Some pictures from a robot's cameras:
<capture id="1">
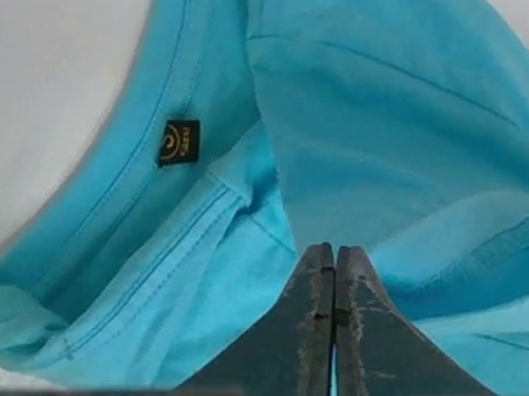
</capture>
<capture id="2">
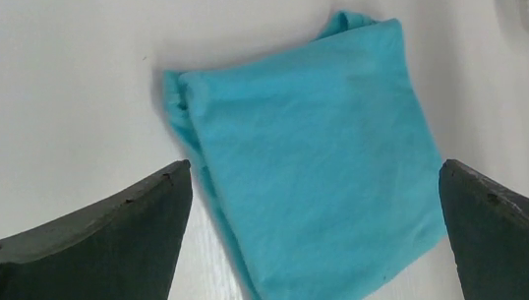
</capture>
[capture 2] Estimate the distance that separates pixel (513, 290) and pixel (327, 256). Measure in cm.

Roughly 24.9 centimetres in a straight line.

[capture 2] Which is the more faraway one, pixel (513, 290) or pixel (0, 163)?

The farther one is pixel (0, 163).

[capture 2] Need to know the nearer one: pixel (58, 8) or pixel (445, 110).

Pixel (58, 8) is in front.

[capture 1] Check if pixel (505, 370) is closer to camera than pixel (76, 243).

no

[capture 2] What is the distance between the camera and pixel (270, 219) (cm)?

That's 31.4 centimetres.

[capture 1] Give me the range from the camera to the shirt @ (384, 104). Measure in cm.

Looks like 28.2 centimetres.

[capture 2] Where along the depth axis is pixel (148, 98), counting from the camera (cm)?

Roughly 29.3 centimetres from the viewpoint.

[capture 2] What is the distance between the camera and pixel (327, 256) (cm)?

About 33.3 centimetres from the camera.

